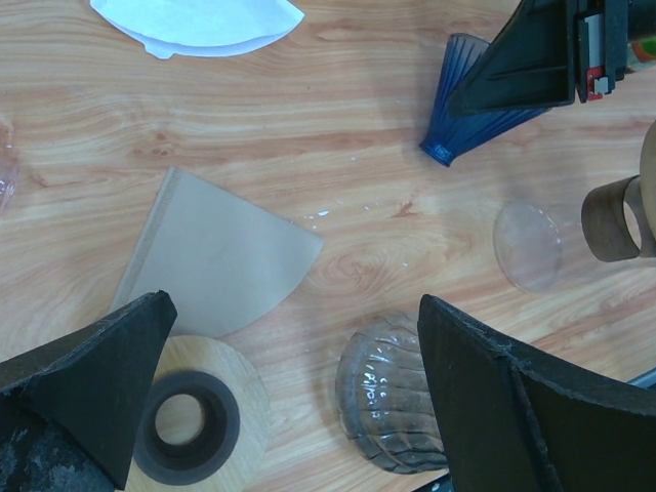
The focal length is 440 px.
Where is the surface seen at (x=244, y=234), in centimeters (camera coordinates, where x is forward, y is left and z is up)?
(29.9, 5.7, 0.8)

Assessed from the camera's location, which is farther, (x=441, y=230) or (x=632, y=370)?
(x=632, y=370)

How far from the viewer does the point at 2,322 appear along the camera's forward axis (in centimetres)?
22.7

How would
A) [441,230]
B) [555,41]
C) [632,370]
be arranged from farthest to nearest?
[632,370] > [441,230] > [555,41]

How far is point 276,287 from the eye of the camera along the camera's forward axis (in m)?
0.302

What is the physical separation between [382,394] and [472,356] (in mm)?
173

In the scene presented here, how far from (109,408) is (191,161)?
0.219m

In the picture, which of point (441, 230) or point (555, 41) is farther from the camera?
point (441, 230)

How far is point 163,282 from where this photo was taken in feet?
0.883

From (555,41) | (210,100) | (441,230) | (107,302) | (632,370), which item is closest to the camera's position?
(107,302)

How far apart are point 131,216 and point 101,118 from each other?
2.61 inches

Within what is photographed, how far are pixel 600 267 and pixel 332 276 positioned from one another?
0.991 feet

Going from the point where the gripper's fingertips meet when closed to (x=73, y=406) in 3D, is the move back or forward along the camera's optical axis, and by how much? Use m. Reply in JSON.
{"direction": "back", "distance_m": 0.066}

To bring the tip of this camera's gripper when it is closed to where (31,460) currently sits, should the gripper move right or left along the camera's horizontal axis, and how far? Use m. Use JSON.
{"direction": "left", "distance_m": 0.036}

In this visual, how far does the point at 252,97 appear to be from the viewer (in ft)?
1.057

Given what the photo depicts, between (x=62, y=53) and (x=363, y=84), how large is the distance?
0.223m

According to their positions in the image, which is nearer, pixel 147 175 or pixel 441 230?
pixel 147 175

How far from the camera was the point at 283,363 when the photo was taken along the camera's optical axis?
296 millimetres

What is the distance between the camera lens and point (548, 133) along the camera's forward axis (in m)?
0.466

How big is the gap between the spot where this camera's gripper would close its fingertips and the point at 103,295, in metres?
0.160

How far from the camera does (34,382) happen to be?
71 millimetres

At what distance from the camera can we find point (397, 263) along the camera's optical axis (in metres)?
0.353

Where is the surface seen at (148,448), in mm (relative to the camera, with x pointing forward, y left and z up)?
(231, 98, -110)

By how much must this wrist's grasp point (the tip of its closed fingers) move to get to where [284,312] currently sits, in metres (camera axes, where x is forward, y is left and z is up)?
(0.155, 0.017, -0.027)

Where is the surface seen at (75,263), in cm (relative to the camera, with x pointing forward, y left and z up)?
(24.9, 14.9, -1.1)

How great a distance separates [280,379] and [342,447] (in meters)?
0.066

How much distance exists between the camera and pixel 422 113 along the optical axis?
1.292 ft
